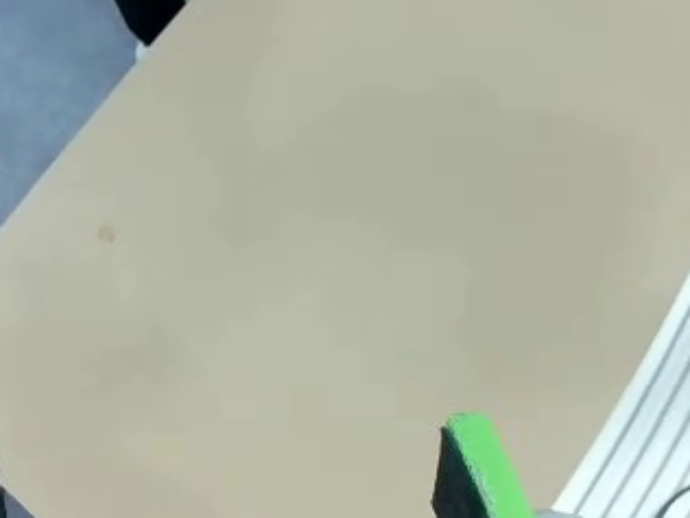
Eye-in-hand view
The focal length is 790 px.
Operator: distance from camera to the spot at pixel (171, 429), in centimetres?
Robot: about 70.5 cm
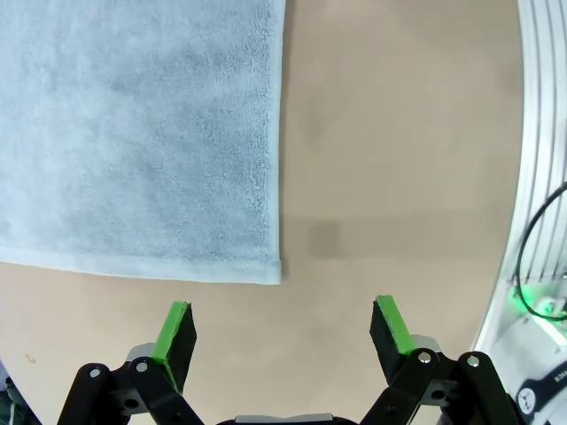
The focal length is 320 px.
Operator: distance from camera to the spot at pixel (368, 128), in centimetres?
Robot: about 18.4 cm
